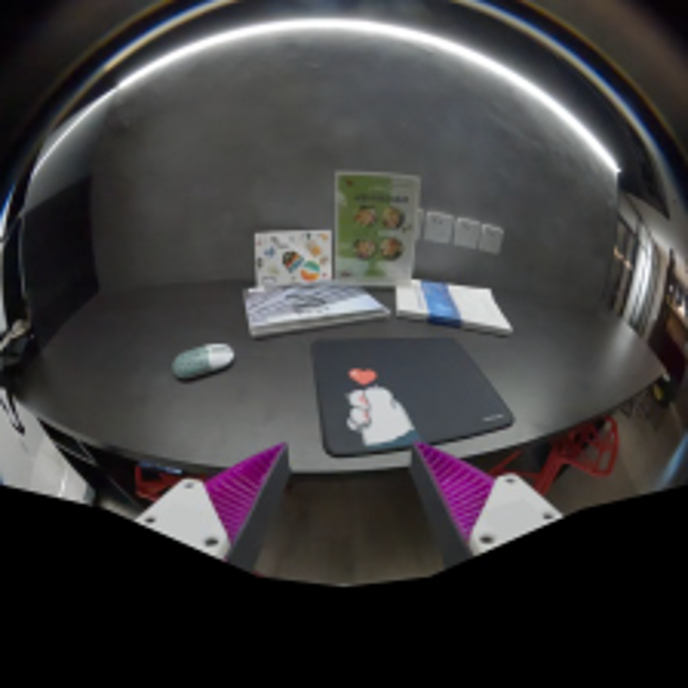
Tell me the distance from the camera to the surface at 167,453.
25.6 centimetres
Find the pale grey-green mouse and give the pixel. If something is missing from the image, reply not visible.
204,360
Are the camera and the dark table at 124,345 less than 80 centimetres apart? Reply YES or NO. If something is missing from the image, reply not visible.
YES
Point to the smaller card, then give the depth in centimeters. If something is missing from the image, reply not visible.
290,256, 69.2 centimetres
